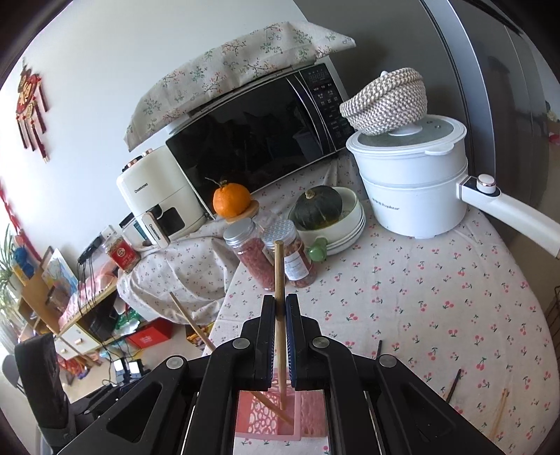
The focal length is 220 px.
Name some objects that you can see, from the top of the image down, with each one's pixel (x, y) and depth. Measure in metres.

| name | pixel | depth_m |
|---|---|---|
| woven basket | [394, 99] | 0.234 |
| black microwave oven | [261, 132] | 0.464 |
| white electric pot | [418, 183] | 0.266 |
| white air fryer | [158, 194] | 0.543 |
| orange pumpkin | [230, 200] | 0.423 |
| dark green pumpkin | [319, 207] | 0.393 |
| white bowl | [351, 216] | 0.371 |
| glass jar | [242, 236] | 0.342 |
| glass jar | [114, 245] | 0.599 |
| glass jar | [299, 270] | 0.368 |
| pink plastic basket | [254, 420] | 0.180 |

